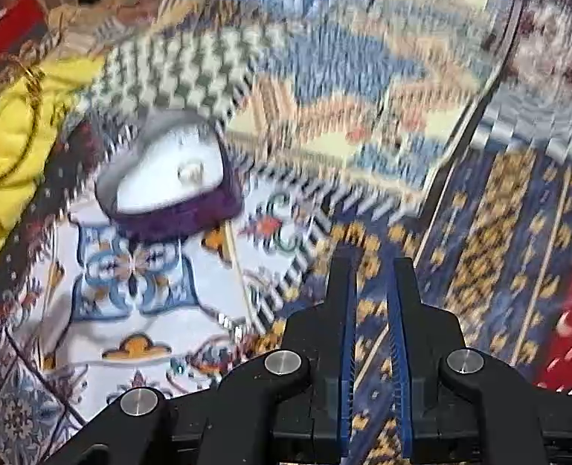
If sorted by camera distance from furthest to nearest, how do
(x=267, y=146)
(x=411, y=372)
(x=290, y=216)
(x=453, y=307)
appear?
(x=267, y=146)
(x=290, y=216)
(x=453, y=307)
(x=411, y=372)

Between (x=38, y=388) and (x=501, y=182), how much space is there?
1.027ft

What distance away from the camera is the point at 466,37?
40.9 centimetres

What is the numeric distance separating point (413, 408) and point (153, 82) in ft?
1.22

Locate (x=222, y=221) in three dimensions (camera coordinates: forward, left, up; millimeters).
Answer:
(304, 43, 7)

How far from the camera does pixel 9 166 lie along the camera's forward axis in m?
0.52

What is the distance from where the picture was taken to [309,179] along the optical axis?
0.30m

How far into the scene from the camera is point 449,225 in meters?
0.25

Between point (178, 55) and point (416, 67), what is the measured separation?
0.22m

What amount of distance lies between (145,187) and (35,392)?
6.32 inches

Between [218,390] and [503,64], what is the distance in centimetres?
42.5

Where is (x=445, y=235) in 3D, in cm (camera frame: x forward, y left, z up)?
(25.3, -9.1, -0.3)

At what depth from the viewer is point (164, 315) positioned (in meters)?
0.27

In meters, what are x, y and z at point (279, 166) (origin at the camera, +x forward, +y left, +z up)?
(0.312, 0.005, 0.045)

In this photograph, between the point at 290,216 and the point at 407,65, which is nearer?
the point at 290,216

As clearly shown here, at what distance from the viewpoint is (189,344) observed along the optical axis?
25.9cm

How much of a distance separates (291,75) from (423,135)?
11.6 cm

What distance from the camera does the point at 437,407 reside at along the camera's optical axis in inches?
2.84

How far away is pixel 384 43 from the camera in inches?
15.27

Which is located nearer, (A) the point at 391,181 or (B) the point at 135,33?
(A) the point at 391,181

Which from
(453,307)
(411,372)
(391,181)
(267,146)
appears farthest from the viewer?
(267,146)

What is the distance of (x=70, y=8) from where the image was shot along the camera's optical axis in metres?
0.97

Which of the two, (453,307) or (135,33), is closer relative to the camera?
(453,307)
